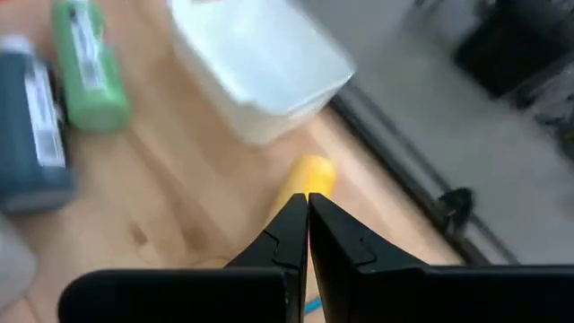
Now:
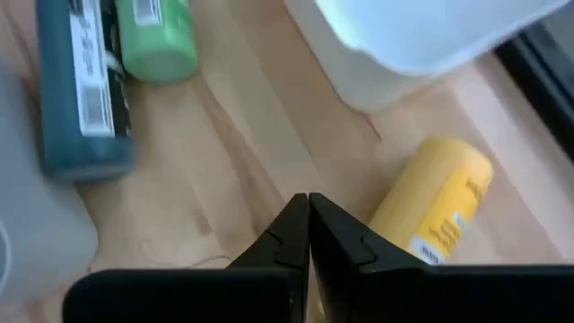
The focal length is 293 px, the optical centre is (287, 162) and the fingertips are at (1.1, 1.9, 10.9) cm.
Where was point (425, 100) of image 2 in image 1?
[292, 136]
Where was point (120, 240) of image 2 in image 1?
[62, 261]
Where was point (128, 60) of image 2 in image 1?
[74, 114]
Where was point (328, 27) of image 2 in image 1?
[225, 90]
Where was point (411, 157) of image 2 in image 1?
[288, 173]
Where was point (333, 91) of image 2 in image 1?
[232, 135]
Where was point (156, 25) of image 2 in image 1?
[100, 90]
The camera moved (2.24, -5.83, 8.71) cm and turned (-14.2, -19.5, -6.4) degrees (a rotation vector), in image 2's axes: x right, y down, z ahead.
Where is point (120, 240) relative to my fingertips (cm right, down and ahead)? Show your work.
Same point in image 1: (62, 261)
Lens distortion: small
Corrected for the turn = (62, 261) rotated by (14.2, 19.5, 6.4) degrees = (193, 159)
Shift in y = 159 − 240 = -81 px
Pixels from centre = 159 − 162 = -3 px
Depth = (focal length × move down − pixels from centre × move ahead) / shift = (293 × (-5.83) − (-3) × 8.71) / (-81) = (-1708.19 − (-26.13)) / (-81) = -1682.06 / (-81) = 20.8 cm
Right of the camera = (x − centre x) × depth / focal length = (120 − 287) × 20.8 / 293 = -11.9 cm
Down from the camera = (y − centre y) × depth / focal length = (240 − 162) × 20.8 / 293 = 5.5 cm
From the fingertips = (right, down, depth) − fingertips = (-11.9, 5.5, 20.8) − (1.1, 1.9, 10.9) = (-13.0, 3.6, 9.9) cm
Between the fingers? no
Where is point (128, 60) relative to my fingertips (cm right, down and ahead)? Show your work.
Same point in image 1: (74, 114)
Lens distortion: small
Corrected for the turn = (74, 114) rotated by (14.2, 19.5, 6.4) degrees = (200, 32)
Shift in x = 200 − 128 = 72 px
Pixels from centre = 200 − 287 = -87 px
Depth = (focal length × move right − pixels from centre × move ahead) / shift = (293 × 2.24 − (-87) × 8.71) / 72 = (656.32 − (-757.77)) / 72 = 1414.09 / 72 = 19.6 cm
Right of the camera = (x − centre x) × depth / focal length = (128 − 287) × 19.6 / 293 = -10.6 cm
Down from the camera = (y − centre y) × depth / focal length = (60 − 162) × 19.6 / 293 = -6.8 cm
From the fingertips = (right, down, depth) − fingertips = (-10.6, -6.8, 19.6) − (1.1, 1.9, 10.9) = (-11.7, -8.7, 8.7) cm
Between the fingers? no
